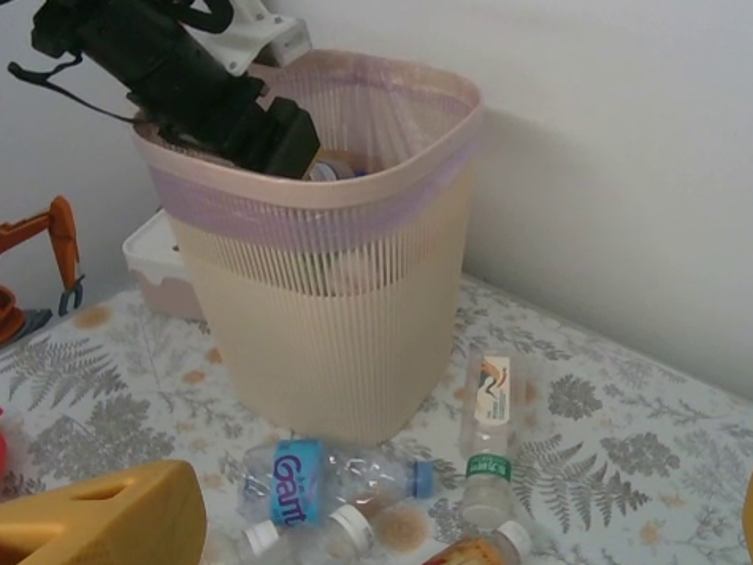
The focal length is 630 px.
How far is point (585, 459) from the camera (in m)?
0.599
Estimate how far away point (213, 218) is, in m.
0.440
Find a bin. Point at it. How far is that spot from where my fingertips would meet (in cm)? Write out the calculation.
Where the fingertips would meet: pixel (474, 491), depth ~ 9.4 cm
Bin: pixel (327, 281), depth ~ 45.4 cm
Ahead = object depth - fingertip depth = 45.4 - 9.4 = 36.0 cm
Right of the fingertips ~ -10.5 cm
Down from the fingertips ~ -2.1 cm
Straight-line distance = sqrt(ahead**2 + right**2 + down**2) = sqrt(36.0**2 + (-10.5)**2 + (-2.1)**2) = 37.6 cm
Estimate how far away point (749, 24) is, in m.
0.553
